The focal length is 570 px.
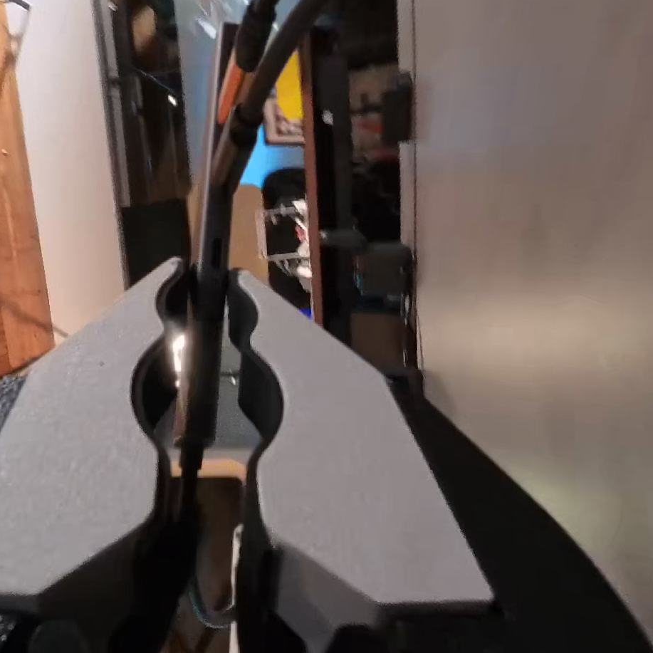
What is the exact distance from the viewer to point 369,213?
1.833m

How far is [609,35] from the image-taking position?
0.144 m

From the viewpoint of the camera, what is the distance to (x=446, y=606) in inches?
2.67

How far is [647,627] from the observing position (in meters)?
0.135

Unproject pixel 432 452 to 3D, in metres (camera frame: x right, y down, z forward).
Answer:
(0.014, 0.018, 0.088)

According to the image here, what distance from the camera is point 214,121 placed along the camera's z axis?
145mm

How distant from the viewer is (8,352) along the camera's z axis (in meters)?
4.137

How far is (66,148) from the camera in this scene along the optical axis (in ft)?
12.818

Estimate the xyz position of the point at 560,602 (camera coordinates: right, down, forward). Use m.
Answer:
(0.024, 0.030, 0.071)

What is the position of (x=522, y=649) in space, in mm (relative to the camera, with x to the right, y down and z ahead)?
(19, 33, 65)

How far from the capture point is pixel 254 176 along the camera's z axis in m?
4.047

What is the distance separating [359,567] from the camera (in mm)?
69
